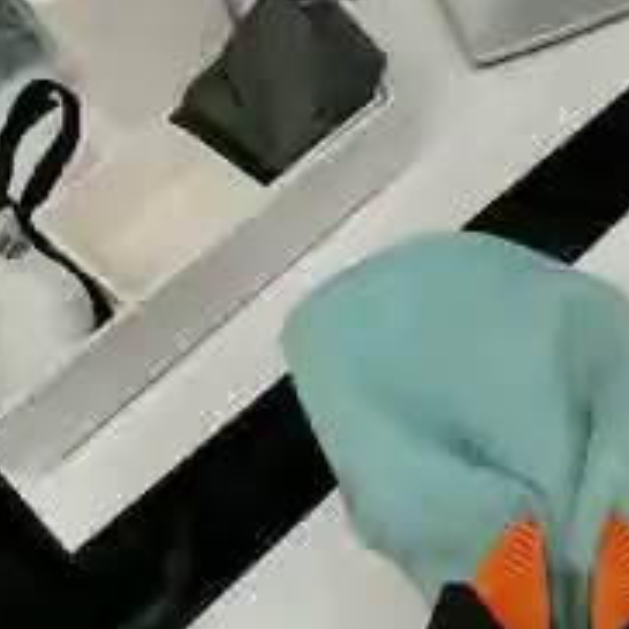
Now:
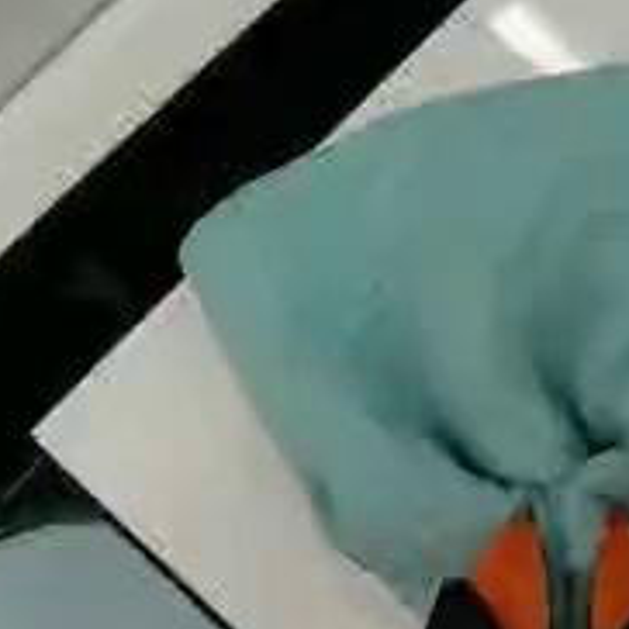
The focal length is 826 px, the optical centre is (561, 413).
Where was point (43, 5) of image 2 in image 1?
[195, 315]
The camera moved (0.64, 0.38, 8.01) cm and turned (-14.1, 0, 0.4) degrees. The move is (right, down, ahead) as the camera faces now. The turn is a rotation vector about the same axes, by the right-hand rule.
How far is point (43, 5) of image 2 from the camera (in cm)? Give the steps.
Same point in image 1: (195, 315)
Lens distortion: small
Corrected for the turn = (195, 315) rotated by (14.1, 0, -0.4) degrees = (171, 101)
Shift in x = 171 - 43 = 128 px
Pixels from centre = 171 - 561 = -390 px
Depth = (focal length * move right - pixels from centre * move ahead) / shift = (826 * 0.64 - (-390) * 8.01) / 128 = (528.64 - (-3123.9)) / 128 = 3652.54 / 128 = 28.5 cm
